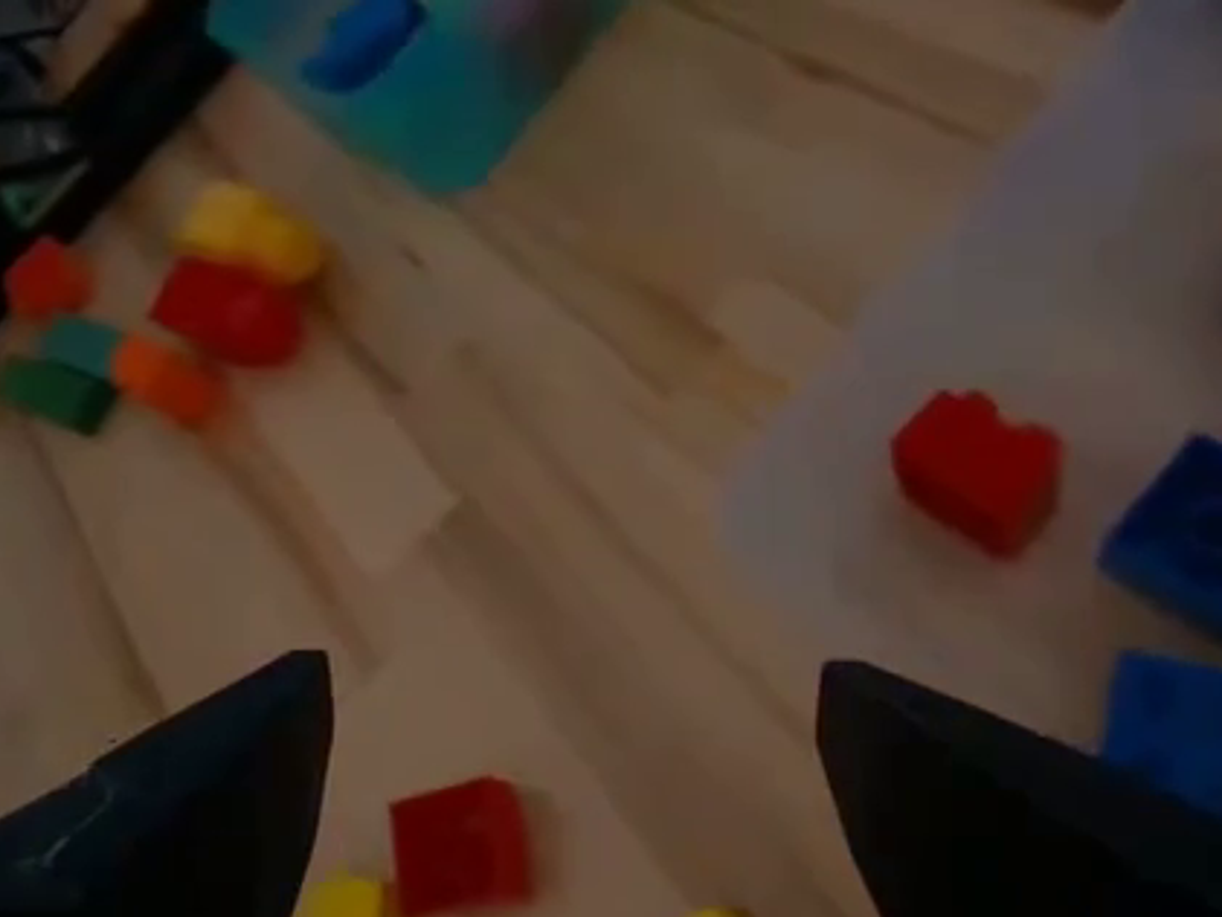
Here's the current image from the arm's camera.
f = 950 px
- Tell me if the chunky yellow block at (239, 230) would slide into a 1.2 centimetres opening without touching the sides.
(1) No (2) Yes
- 1
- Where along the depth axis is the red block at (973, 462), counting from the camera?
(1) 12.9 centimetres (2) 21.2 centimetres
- 2
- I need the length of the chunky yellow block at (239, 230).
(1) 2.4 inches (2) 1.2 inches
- 1
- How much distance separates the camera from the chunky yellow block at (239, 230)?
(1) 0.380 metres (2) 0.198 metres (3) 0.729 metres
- 1
